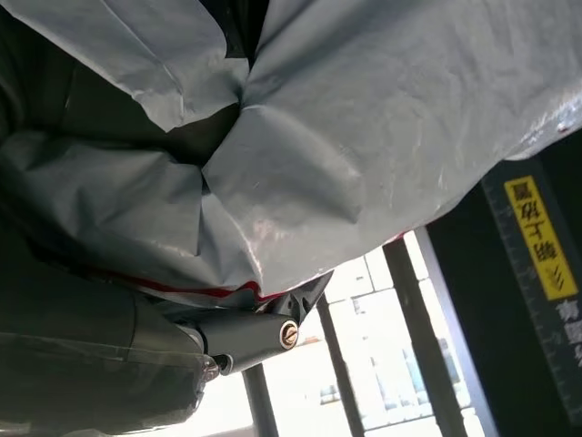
<question>Of the two, the point at column 366, row 346 and the point at column 450, row 269, which is closest to the camera?</question>
<answer>The point at column 450, row 269 is closer.</answer>
<question>If you measured from the camera, how much farther would the point at column 296, row 374 be than the point at column 509, row 403? Roughly is fine.</question>
<answer>I'd say 2.7 m.</answer>
<question>Compute the depth of the point at column 358, row 375 in camera coordinates. Roughly is fine.</question>
<answer>Close to 3.0 m.</answer>
<question>Checking: how far is the point at column 540, row 233 from my camera right now? Roughly is fine.</question>
<answer>About 0.3 m.</answer>
<question>How far away from the viewer does the point at column 392, row 360 sit? Roughly is fine.</question>
<answer>The point at column 392, row 360 sits about 3.0 m away.</answer>
<question>I'm wondering how far the point at column 296, row 374 is from the point at column 450, row 269. Roughly is fine.</question>
<answer>The distance is about 2.9 m.</answer>
